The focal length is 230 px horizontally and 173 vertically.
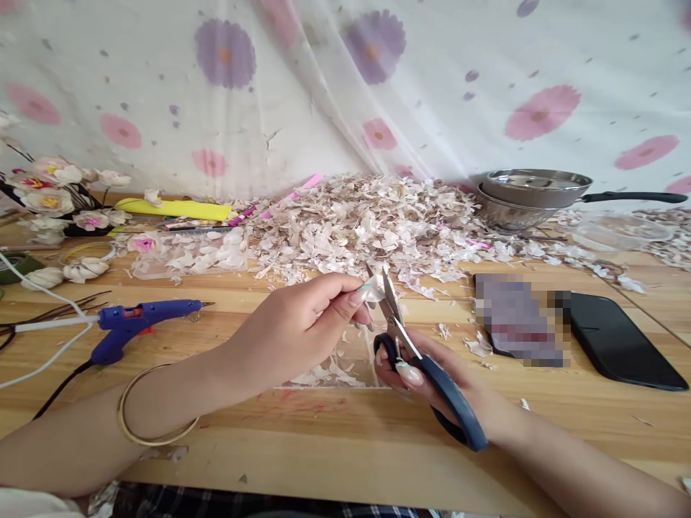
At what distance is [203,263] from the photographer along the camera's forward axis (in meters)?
0.36

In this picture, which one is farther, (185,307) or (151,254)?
(151,254)

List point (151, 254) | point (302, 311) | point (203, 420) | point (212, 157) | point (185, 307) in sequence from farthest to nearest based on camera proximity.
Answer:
point (212, 157) → point (151, 254) → point (185, 307) → point (203, 420) → point (302, 311)

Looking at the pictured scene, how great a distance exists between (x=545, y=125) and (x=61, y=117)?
89.1 cm

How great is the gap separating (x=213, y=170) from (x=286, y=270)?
1.193ft

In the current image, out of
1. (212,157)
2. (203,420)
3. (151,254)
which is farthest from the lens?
(212,157)

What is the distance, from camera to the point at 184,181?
492 millimetres

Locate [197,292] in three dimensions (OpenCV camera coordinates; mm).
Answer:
(-233, 70, 321)

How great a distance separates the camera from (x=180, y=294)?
31.7 cm

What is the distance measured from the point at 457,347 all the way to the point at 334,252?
0.806 feet

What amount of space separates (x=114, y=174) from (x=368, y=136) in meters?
0.49

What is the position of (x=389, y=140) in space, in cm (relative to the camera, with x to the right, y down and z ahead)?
(7.3, -28.1, 42.3)

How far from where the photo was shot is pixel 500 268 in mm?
447

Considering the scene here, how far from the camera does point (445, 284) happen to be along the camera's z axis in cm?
39.8

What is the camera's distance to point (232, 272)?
36.4 cm

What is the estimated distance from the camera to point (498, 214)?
516mm

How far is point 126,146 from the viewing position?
410 mm

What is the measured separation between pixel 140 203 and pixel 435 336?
0.66 metres

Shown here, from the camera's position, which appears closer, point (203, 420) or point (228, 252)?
point (203, 420)

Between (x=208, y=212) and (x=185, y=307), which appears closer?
(x=185, y=307)

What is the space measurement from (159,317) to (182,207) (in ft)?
1.17

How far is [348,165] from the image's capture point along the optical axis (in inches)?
19.65

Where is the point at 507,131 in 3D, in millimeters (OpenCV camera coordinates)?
(290, -311, 475)
